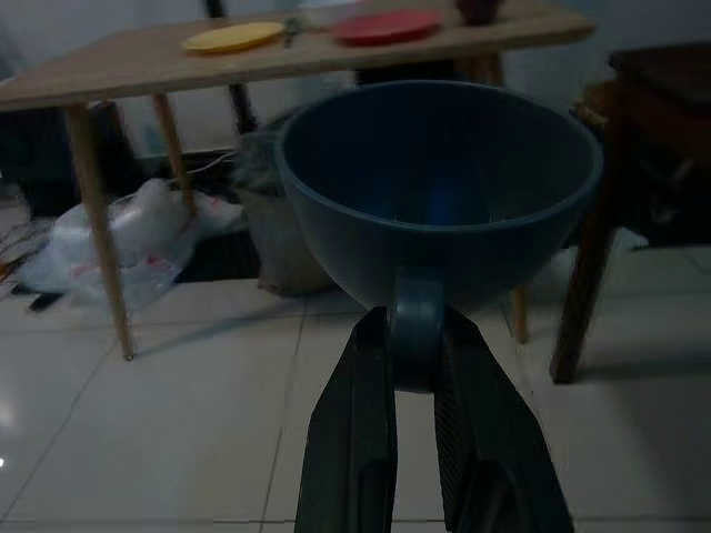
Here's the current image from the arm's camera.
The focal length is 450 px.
1. From the camera, how far is the red plate at (388,24) (m)?
0.80 metres
2. is the spot at (368,147) further away than 0.26 metres from cam
Reply YES or NO.
NO
3. At what distance from the camera does the spot at (33,267) appear (m)?
1.34 metres
4. camera to the spot at (161,292) distance pls
(in m)
1.40 metres
